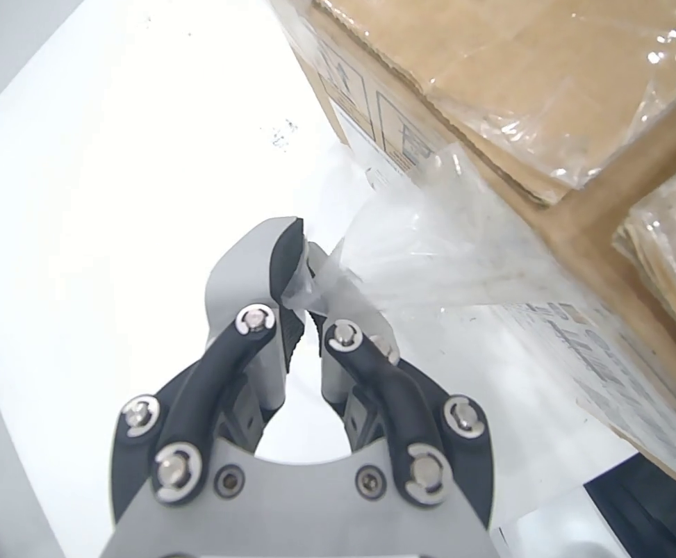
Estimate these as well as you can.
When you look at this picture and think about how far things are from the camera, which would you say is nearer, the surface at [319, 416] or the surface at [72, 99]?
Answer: the surface at [319, 416]
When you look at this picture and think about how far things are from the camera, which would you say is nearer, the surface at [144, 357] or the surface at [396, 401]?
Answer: the surface at [396, 401]
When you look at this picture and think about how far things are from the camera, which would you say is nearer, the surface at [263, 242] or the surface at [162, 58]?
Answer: the surface at [263, 242]
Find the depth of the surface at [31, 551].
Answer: around 104.8 centimetres
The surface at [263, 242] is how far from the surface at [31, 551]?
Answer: around 173.4 centimetres
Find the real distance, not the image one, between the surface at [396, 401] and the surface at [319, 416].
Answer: around 18.9 centimetres
